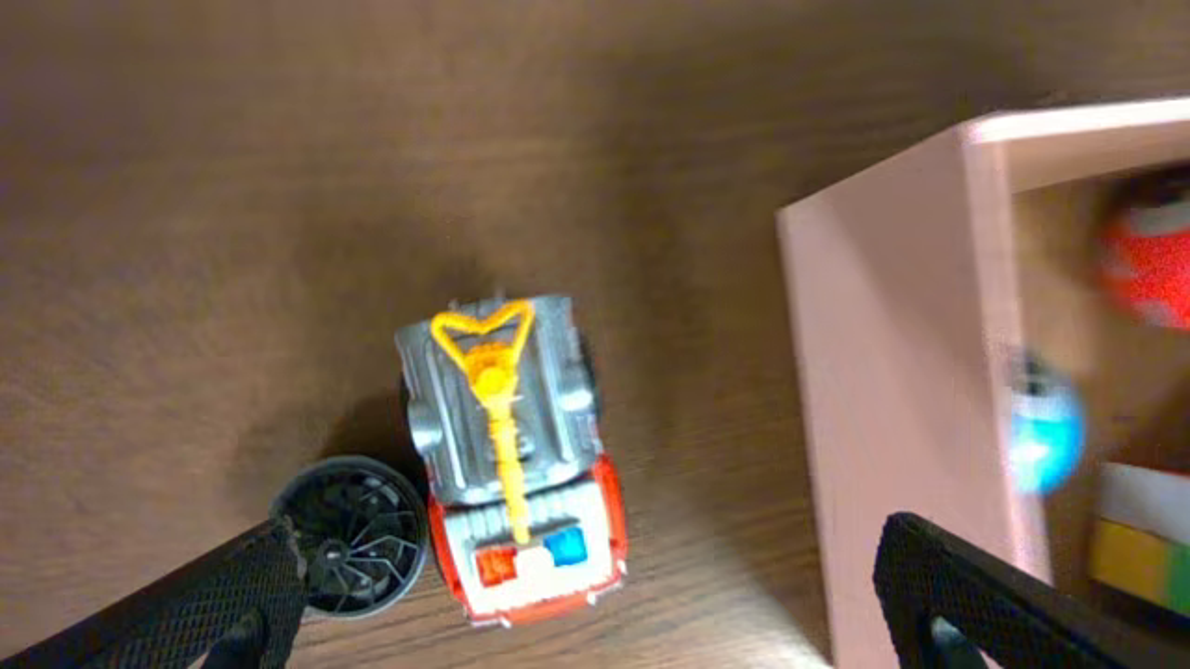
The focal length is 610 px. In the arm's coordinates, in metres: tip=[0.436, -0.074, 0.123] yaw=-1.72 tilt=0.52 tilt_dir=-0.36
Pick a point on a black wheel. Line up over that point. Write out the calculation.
Black wheel: at (354, 508)
Going straight down, the gripper lands at: (563, 475)
Gap right in the picture ≈ -0.066 m
Gap up in the picture ≈ -0.019 m
Picture right, in the arm's axes = (cos(yaw), sin(yaw)) = (cos(-1.72), sin(-1.72)) = (-0.149, -0.989)
Picture up, in the arm's axes = (-sin(yaw), cos(yaw)) = (0.989, -0.149)
Move = gap right × picture right + gap up × picture up = -0.066 × (-0.149, -0.989) + (-0.019) × (0.989, -0.149) = (-0.009, 0.068) m
New position = tip + move = (0.436, -0.074) + (-0.009, 0.068) = (0.427, -0.006) m
Distance to move = √((-0.009)² + 0.068²) = 0.069 m
Lined up before the move (within 0.02 m)? 0.069 ≥ 0.02, so no
